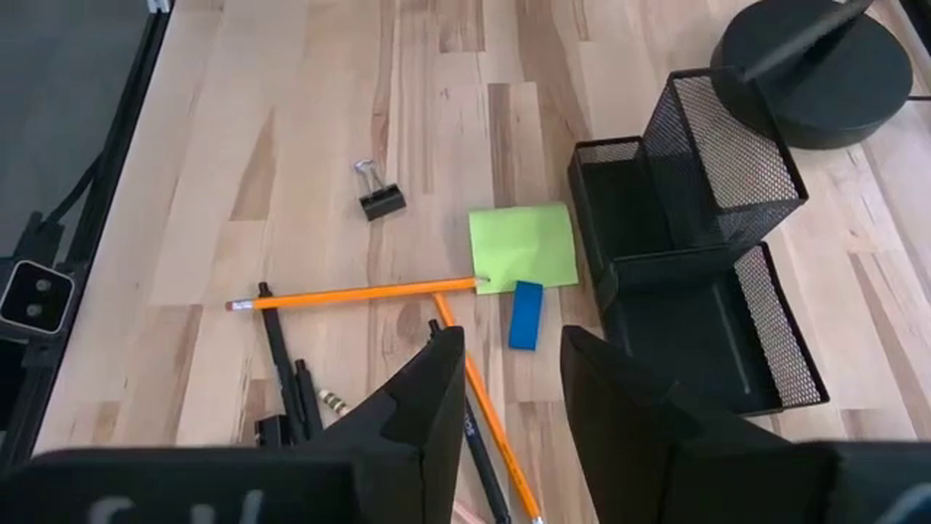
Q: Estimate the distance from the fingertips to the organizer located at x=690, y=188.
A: 0.228 meters away.
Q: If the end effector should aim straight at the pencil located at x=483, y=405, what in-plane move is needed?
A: The move is 0.005 meters left and 0.142 meters down.
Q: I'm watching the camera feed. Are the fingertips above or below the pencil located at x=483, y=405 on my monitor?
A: In the shot, the fingertips are above the pencil located at x=483, y=405.
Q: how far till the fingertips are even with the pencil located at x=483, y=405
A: Roughly 0.165 meters ahead of the tips.
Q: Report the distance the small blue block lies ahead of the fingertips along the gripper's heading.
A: Something like 0.216 meters.
